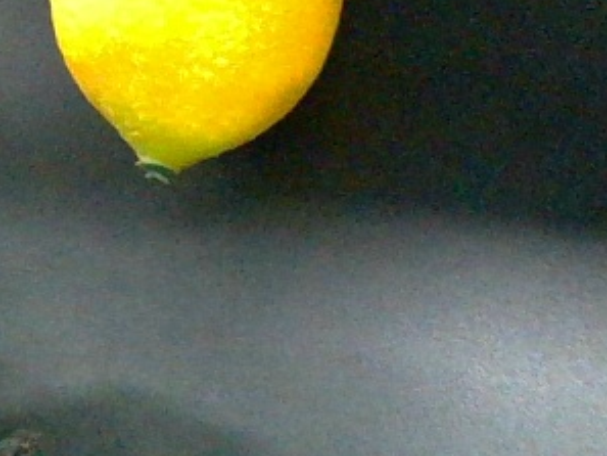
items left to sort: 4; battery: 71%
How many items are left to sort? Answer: 4 items
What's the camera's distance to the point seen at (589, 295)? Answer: About 0.191 m from the camera.
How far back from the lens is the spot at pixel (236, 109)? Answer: Looks like 0.170 m.
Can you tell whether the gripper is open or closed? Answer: no, its fingers aren't clearly visible
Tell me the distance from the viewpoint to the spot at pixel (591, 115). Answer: Roughly 0.203 m from the viewpoint.
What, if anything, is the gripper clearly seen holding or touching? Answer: nothing that can be clearly seen
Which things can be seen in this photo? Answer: a yellow lemon-like fruit, a dark grey surface, and a dark object at the bottom-left corner
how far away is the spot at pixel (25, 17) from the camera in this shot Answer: 0.247 m.
